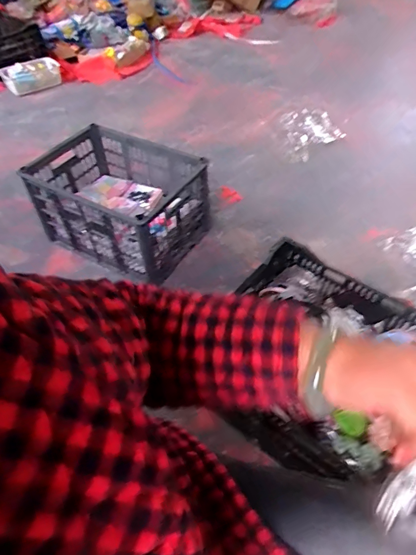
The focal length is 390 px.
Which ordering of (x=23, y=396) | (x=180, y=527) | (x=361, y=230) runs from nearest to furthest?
1. (x=23, y=396)
2. (x=180, y=527)
3. (x=361, y=230)

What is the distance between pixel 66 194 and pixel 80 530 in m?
1.188

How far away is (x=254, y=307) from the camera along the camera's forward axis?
0.335 metres

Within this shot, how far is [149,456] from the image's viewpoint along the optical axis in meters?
0.205

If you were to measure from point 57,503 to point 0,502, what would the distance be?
0.082ft

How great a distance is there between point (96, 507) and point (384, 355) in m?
0.206

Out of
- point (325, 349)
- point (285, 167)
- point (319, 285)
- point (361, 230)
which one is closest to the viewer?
point (325, 349)

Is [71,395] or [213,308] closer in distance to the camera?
[71,395]

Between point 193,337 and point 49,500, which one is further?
point 193,337

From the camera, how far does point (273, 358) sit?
30.6 centimetres

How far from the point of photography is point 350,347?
0.285 m

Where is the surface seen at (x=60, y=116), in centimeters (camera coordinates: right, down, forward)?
(-89.7, -97.6, 236.2)

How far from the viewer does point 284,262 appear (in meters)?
0.979

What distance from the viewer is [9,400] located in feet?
0.532

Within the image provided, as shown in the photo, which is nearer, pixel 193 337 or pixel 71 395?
pixel 71 395

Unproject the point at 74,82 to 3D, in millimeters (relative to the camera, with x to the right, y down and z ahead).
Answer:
(-873, -1277, 2544)

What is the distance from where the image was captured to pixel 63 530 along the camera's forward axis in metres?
0.171

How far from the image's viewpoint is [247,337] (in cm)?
31.7

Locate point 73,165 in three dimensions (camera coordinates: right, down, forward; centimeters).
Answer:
(-46.2, -38.4, 133.7)

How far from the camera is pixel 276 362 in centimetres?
30.4

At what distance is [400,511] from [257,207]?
1.223 metres

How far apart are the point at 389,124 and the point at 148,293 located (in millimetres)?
1770

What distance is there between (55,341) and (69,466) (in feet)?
0.189
